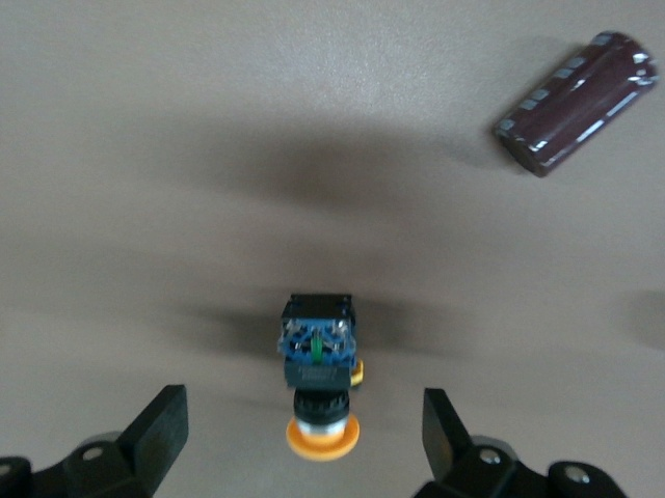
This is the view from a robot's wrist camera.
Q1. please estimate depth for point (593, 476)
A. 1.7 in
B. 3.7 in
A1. B. 3.7 in

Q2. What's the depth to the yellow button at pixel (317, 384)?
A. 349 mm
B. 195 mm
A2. B. 195 mm

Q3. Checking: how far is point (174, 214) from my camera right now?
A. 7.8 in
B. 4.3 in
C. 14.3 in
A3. A. 7.8 in

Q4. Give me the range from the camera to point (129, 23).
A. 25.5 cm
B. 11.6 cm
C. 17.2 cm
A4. C. 17.2 cm

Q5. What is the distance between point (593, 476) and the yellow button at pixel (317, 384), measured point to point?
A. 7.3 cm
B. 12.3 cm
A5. B. 12.3 cm

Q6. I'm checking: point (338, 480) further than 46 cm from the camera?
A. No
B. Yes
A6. A. No

